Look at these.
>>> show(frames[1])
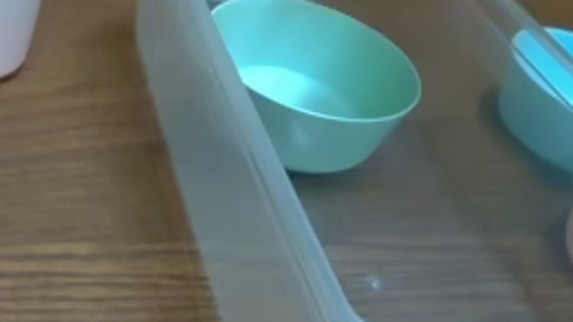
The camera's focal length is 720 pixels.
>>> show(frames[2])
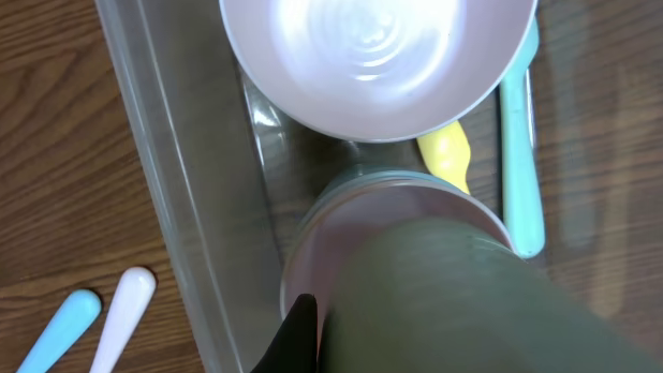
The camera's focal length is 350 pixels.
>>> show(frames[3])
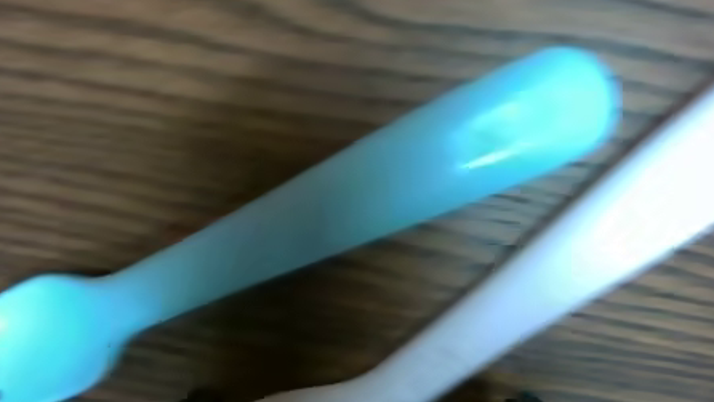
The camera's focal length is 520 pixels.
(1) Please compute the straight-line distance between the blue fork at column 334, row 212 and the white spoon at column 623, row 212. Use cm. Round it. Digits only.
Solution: 5
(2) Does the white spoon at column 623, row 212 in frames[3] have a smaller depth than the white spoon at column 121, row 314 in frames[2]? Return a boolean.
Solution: True
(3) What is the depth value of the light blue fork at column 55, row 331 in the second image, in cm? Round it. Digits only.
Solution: 22
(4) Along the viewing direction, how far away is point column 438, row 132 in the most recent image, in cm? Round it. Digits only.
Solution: 10
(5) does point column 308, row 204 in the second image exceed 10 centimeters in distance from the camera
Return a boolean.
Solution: True
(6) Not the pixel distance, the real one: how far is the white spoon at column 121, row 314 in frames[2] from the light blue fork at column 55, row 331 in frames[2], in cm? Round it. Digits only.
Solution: 5
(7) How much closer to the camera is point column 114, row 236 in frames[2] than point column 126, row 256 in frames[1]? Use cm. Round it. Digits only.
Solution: 9
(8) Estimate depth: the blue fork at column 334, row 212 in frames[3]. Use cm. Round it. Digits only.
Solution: 10
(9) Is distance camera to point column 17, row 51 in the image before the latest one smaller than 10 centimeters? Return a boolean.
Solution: False
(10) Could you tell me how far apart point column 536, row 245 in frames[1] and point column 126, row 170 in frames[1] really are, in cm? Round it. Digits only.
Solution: 21
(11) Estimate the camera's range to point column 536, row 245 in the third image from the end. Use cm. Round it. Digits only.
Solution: 38
